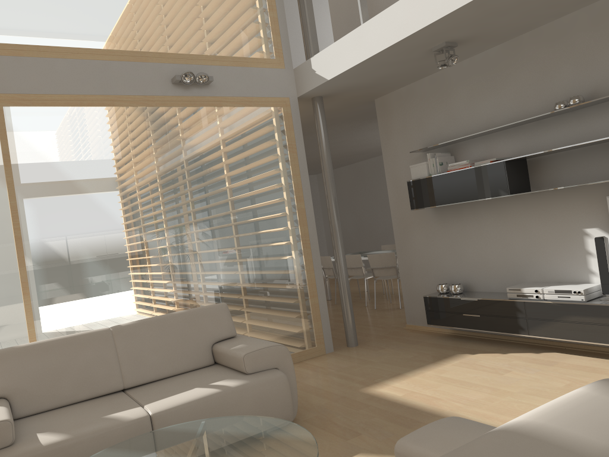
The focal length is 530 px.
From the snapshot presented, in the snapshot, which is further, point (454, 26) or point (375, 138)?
point (375, 138)

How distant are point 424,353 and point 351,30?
388 centimetres

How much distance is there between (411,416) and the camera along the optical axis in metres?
3.49

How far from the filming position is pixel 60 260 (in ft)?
13.9

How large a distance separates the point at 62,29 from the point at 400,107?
3415mm

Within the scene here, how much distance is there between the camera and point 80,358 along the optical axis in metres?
3.46

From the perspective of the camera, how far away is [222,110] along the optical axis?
200 inches

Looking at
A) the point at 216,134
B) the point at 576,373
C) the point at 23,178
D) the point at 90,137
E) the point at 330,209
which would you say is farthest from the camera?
the point at 330,209

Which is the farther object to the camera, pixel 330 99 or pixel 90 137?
pixel 330 99

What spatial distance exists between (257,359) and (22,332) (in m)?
1.95

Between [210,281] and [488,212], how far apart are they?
2.71 metres

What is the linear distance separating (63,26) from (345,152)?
6.66 metres

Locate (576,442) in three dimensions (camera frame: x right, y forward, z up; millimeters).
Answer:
(559, 1083, -439)

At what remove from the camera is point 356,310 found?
7.90 meters

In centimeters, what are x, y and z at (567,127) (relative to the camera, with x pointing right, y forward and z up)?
(213, 427, 82)

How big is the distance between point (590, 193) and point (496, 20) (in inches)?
60.9

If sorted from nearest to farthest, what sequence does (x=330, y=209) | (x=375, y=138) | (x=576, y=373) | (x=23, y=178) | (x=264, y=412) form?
(x=264, y=412) → (x=576, y=373) → (x=23, y=178) → (x=330, y=209) → (x=375, y=138)

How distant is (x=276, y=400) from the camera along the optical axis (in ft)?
11.2

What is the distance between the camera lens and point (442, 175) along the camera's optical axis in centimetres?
505

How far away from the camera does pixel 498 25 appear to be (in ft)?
13.7

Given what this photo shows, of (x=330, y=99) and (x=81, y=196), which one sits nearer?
(x=81, y=196)

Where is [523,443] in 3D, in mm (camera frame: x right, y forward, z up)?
(445, 1070, -435)

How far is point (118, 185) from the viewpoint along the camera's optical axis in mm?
4518
